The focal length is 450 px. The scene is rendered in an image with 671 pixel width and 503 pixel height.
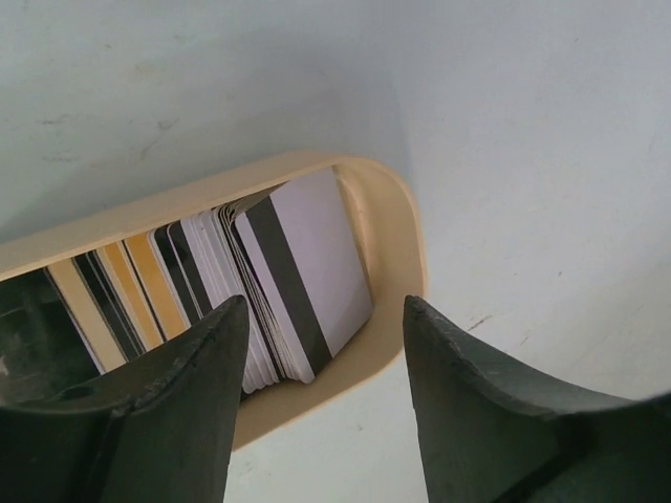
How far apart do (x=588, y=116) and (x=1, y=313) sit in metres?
0.323

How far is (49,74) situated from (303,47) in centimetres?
9.5

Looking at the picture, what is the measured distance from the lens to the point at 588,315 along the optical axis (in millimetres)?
353

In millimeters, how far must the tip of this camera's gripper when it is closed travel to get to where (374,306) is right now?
74

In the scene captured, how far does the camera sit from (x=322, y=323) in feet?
0.657

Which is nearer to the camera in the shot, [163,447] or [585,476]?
[585,476]

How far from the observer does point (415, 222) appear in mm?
190

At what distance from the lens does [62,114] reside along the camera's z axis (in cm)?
15.5

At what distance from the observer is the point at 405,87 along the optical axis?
8.52 inches

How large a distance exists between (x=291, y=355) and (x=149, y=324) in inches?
2.37

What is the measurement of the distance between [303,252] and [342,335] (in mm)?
47

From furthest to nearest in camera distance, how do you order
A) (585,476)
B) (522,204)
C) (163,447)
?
(522,204) → (163,447) → (585,476)

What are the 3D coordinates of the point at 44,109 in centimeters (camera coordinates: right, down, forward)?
(-10.0, -4.9, 15.2)

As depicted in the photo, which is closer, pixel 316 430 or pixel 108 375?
pixel 108 375

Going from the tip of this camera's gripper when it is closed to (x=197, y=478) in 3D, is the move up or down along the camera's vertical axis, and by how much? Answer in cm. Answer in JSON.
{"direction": "down", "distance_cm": 2.9}

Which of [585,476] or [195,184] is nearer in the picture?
[585,476]

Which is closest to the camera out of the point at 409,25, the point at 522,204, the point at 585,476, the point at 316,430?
the point at 585,476

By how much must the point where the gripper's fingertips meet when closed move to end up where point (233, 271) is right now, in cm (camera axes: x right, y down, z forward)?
(-3.6, -1.0, 2.6)

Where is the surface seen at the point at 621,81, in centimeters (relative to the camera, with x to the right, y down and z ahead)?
(18.4, -11.0, 29.0)

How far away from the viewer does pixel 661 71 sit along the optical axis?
1.006 ft

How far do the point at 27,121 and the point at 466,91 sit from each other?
0.196 meters

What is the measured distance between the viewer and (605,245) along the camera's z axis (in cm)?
33.7

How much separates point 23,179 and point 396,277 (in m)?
0.152

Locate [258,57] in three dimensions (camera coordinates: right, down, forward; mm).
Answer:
(-31, -78, 180)

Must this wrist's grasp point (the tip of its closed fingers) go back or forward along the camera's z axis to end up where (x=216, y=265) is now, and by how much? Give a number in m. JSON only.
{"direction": "forward", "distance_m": 0.022}

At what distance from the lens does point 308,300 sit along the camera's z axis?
0.194m

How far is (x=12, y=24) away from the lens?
0.142 metres
